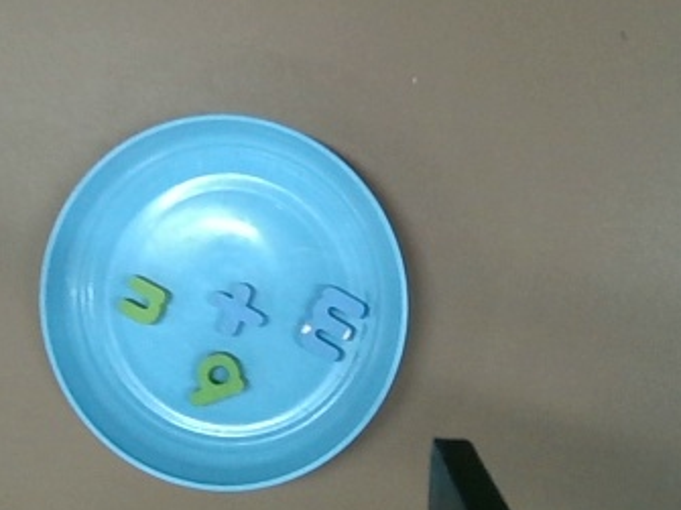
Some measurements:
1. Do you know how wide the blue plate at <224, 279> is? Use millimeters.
197 mm
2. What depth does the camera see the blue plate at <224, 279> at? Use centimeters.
44.0 cm
